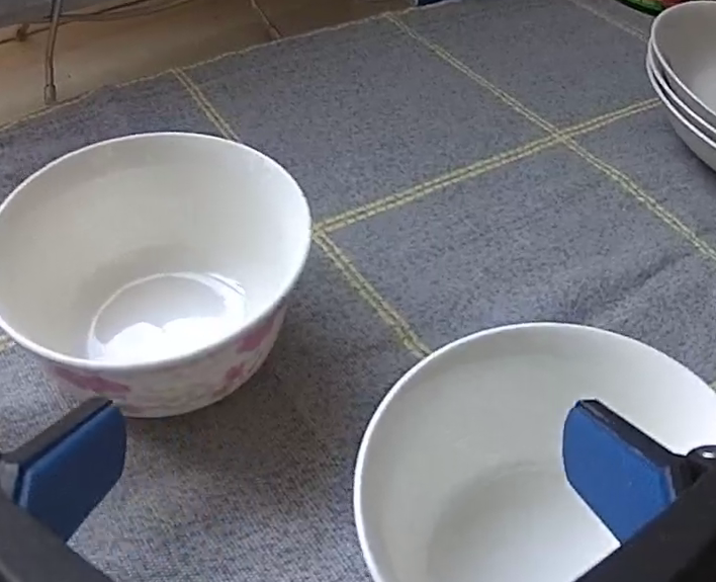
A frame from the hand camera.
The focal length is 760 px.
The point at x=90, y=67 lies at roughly 0.422 meters from the camera.
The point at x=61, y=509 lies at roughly 0.122 meters from the camera.
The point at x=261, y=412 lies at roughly 0.259 meters from the camera.
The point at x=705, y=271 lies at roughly 0.317 meters from the camera.
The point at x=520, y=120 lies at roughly 0.398 meters from the camera.
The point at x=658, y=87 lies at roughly 0.368 meters from the camera.
